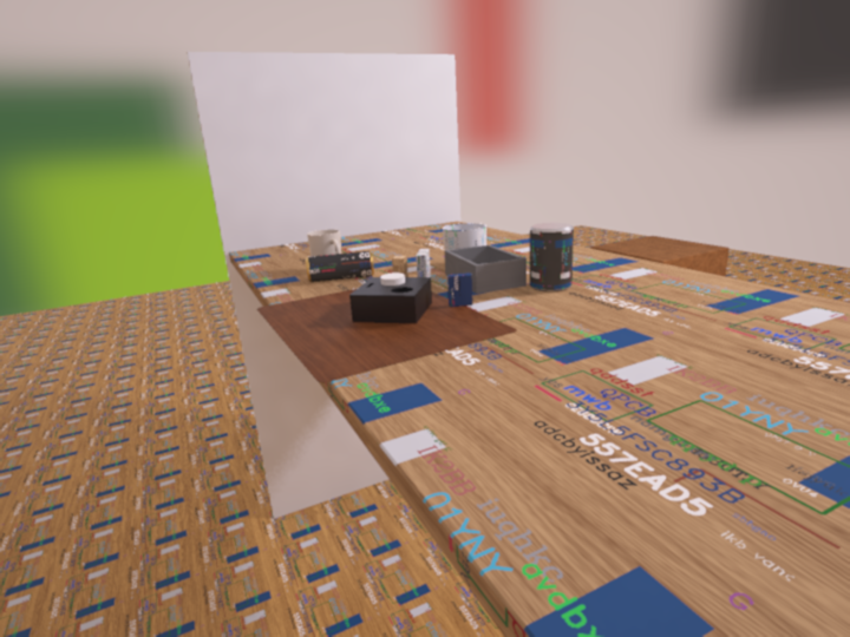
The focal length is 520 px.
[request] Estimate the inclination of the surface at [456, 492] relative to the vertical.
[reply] 90 degrees
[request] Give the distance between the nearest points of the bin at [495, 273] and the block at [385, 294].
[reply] 88 mm
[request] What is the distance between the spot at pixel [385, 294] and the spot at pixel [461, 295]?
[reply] 134 mm
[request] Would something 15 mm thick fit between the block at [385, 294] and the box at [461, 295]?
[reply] yes
